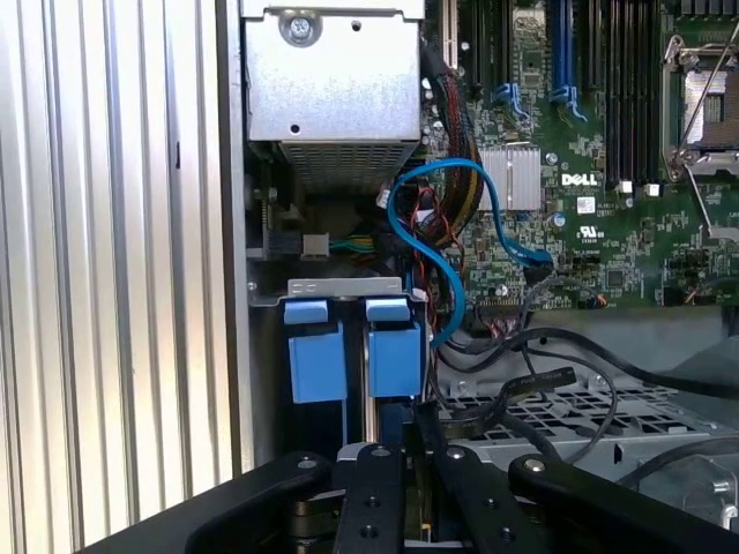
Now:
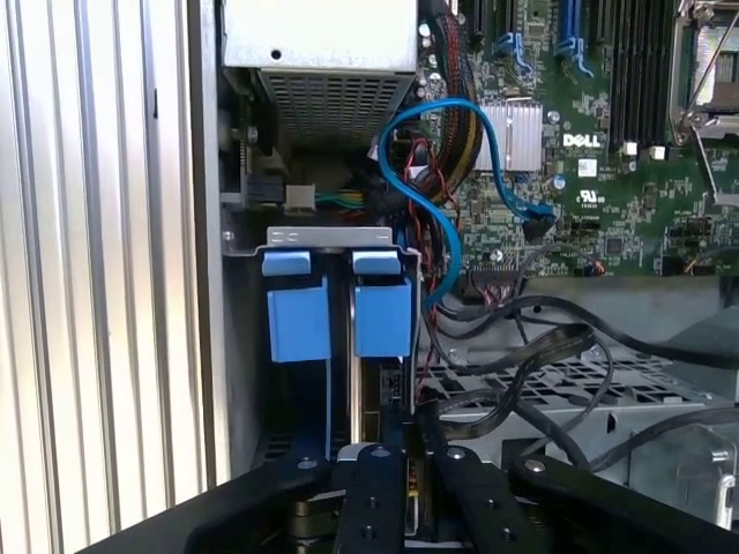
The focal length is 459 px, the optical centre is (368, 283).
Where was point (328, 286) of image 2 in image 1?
[343, 331]
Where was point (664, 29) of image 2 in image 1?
[652, 75]
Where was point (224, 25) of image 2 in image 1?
[249, 105]
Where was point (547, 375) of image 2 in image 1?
[555, 406]
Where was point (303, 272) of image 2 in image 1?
[321, 321]
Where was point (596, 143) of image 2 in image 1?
[593, 182]
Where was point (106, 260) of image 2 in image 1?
[132, 302]
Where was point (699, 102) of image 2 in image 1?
[689, 140]
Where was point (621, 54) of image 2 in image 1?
[613, 99]
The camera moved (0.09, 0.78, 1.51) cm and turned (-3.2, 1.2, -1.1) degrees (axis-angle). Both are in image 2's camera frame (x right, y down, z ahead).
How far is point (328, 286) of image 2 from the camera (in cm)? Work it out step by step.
Match in image 1: (343, 331)
Lens distortion: small
With the camera's turn undone = (343, 331) rotated by (3.2, -1.2, 1.1) degrees = (333, 305)
Disparity in y = 305 − 286 = 19 px
Pixels from centre = 305 − 283 = 22 px
Depth = (focal length × move down − pixels from centre × move ahead) / disparity = (459 × 0.78 − 22 × 1.51) / 19 = (358.02 − 33.22) / 19 = 324.8 / 19 = 17.1 cm
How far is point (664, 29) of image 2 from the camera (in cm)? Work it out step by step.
Match in image 1: (652, 75)
Lens distortion: small
With the camera's turn undone = (652, 75) rotated by (3.2, -1.2, 1.1) degrees = (651, 52)
Disparity in y = 52 − 29 = 23 px
Pixels from centre = 52 − 283 = -231 px
Depth = (focal length × move down − pixels from centre × move ahead) / disparity = (459 × 0.78 − (-231) × 1.51) / 23 = (358.02 − (-348.81)) / 23 = 706.83 / 23 = 30.7 cm
